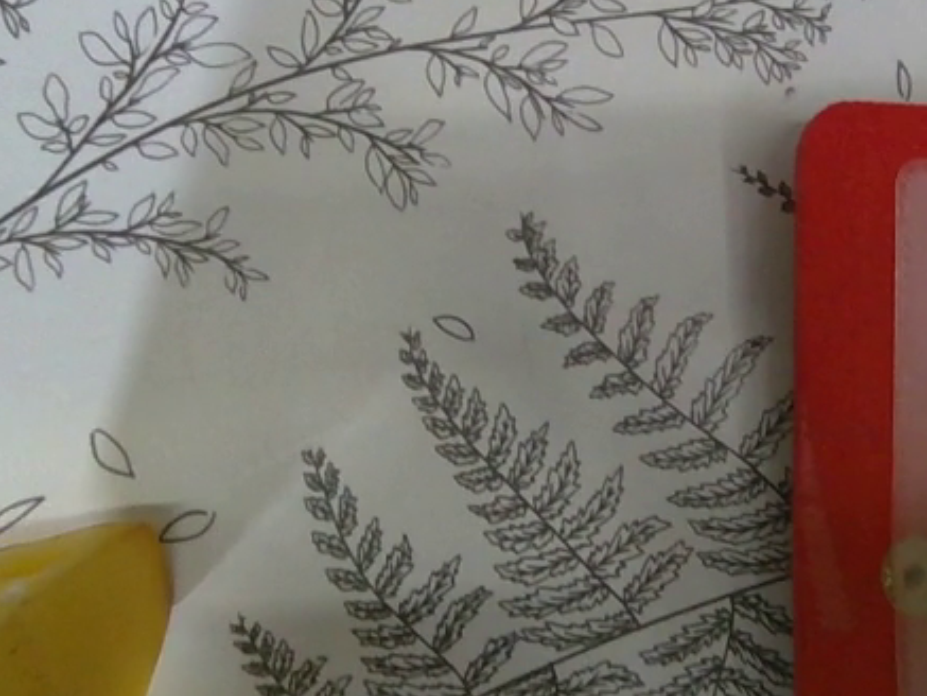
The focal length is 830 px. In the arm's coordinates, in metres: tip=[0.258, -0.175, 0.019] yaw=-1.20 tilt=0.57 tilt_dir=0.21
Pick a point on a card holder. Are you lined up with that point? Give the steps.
Card holder: pixel (843, 383)
Where the gripper would land: (573, 546)
Error right in the picture ≈ 0.032 m
Error up in the picture ≈ 0.019 m
Picture right, in the arm's axes = (cos(yaw), sin(yaw)) = (cos(-1.20), sin(-1.20)) = (0.362, -0.932)
Picture up, in the arm's axes = (-sin(yaw), cos(yaw)) = (0.932, 0.362)
Move = error right · picture right + error up · picture up = 0.032 · (0.362, -0.932) + 0.019 · (0.932, 0.362) = (0.029, -0.023) m
Goal = tip + move = (0.258, -0.175) + (0.029, -0.023) = (0.287, -0.198) m
Distance to move = √(0.029² + (-0.023)²) = 0.037 m
Lined up (within 0.02 m)? 0.037 ≥ 0.02, so no
